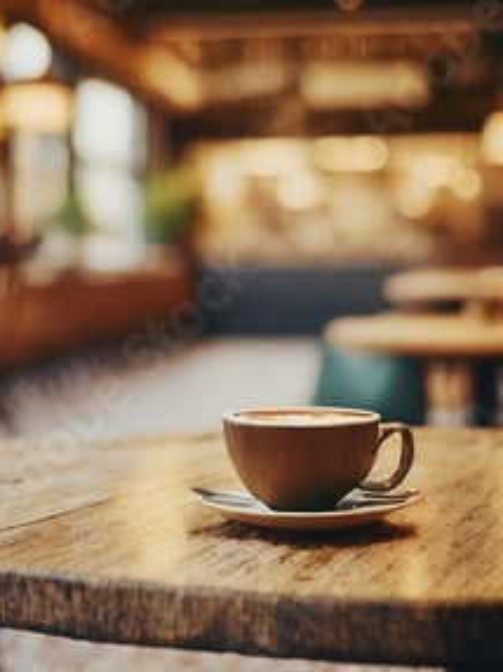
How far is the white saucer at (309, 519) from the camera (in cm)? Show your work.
Edges: (196, 497), (420, 497)
True size ≈ 16.0 cm
Apparent size = 420 - 196 = 224 px
Focal length ≈ 1300 px
Distance from the camera = focal length · true size / apparent size = 1300 · 16.0 / 224 = 92.9 cm
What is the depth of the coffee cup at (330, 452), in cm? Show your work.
Edges: (230, 462), (414, 454)
True size ≈ 13.3 cm
Apparent size = √((414 - 230)² + (462 - 454)²) = 184 px
Distance from the camera = focal length · true size / apparent size = 1300 · 13.3 / 184 = 94.0 cm
